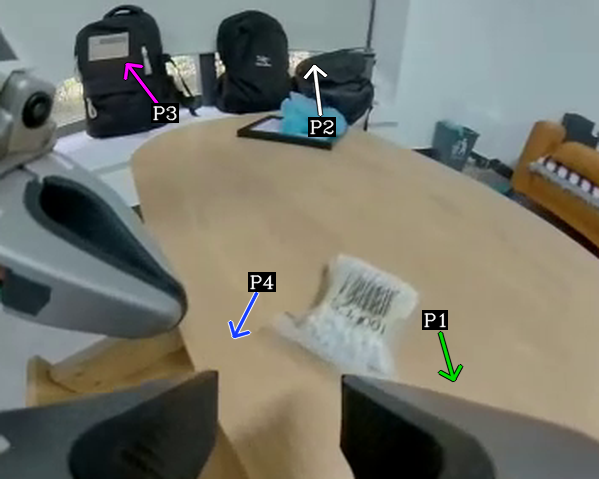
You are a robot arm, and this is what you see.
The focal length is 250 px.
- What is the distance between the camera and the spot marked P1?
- around 5.9 inches
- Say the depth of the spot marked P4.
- around 6.7 inches
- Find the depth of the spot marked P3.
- around 24.1 inches
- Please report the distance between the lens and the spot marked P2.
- around 37.5 inches
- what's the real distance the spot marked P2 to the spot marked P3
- around 27.9 inches
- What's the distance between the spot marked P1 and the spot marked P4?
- around 6.2 inches
